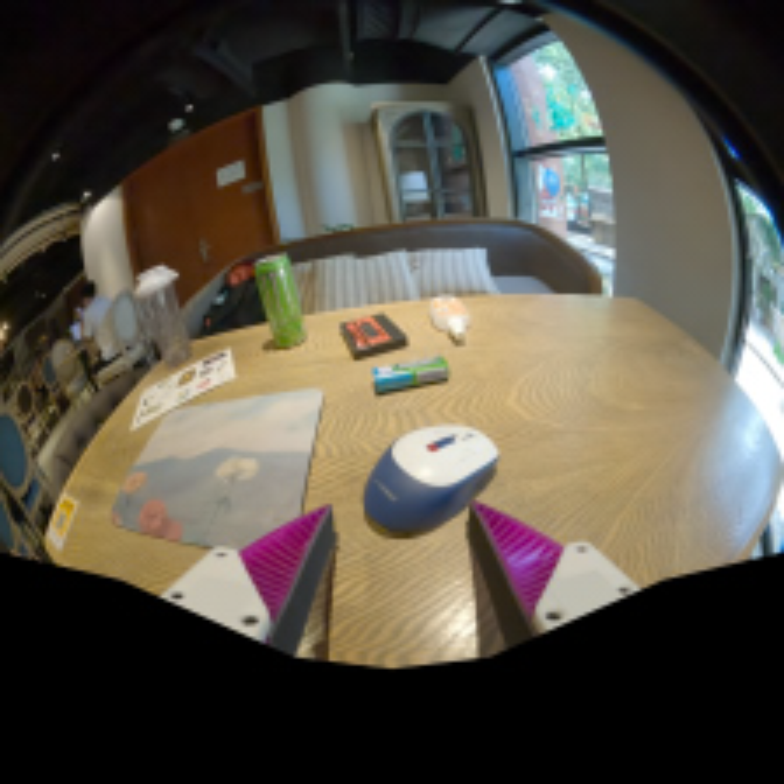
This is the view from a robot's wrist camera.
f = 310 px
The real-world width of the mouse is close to 0.069 meters.
